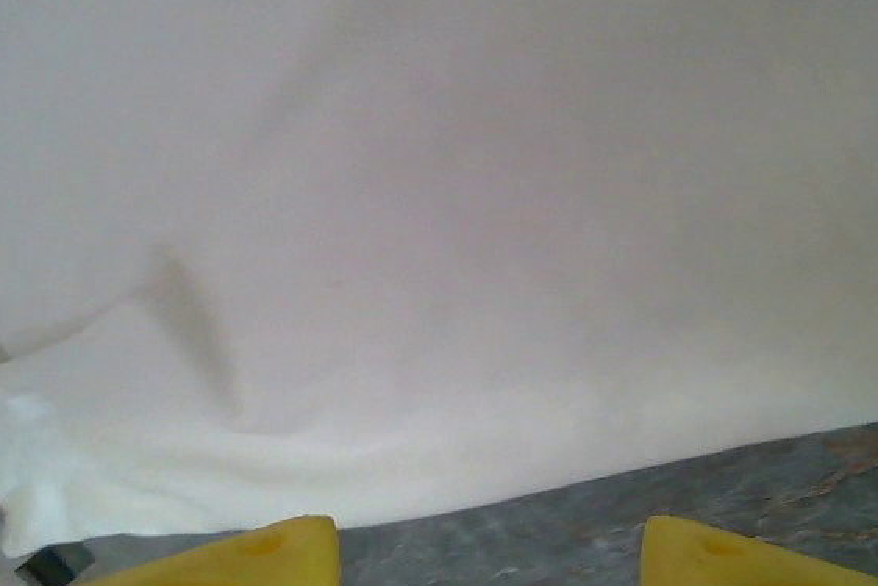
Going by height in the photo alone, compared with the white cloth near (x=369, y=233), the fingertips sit lower.
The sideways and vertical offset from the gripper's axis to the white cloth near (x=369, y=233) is 2.9 centimeters left and 2.6 centimeters up.
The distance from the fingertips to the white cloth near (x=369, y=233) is 8.3 centimeters.
